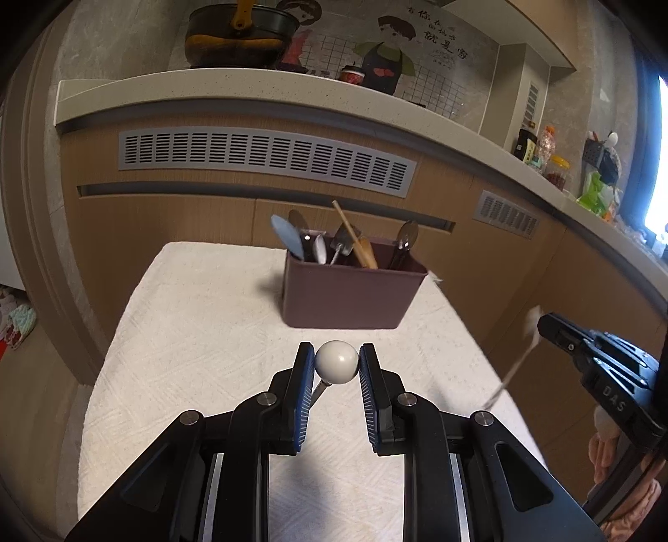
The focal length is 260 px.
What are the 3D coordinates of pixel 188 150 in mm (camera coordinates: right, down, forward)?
(-260, -234, 357)

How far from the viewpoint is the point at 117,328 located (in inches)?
9.54

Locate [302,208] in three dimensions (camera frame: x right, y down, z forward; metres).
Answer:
(-0.063, -0.139, 0.472)

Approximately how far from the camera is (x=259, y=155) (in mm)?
395

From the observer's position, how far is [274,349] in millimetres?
300

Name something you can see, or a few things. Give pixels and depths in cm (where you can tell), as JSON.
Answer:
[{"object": "maroon utensil bin", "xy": [350, 292], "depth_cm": 31.8}, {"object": "white textured cloth", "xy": [200, 333], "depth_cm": 28.5}, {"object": "pot", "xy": [237, 37]}]

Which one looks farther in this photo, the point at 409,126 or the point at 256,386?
the point at 409,126

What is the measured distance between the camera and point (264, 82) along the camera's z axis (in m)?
0.30

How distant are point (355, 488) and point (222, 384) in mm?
172

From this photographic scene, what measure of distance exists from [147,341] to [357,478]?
280 millimetres

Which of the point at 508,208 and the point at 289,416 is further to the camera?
the point at 508,208

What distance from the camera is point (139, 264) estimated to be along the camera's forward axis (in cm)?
45.8

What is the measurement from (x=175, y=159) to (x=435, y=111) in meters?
1.00

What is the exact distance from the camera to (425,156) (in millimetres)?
442

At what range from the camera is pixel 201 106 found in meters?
0.32

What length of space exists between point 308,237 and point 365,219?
8.12 inches

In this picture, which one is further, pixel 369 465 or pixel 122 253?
pixel 122 253

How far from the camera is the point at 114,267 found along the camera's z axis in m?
0.44
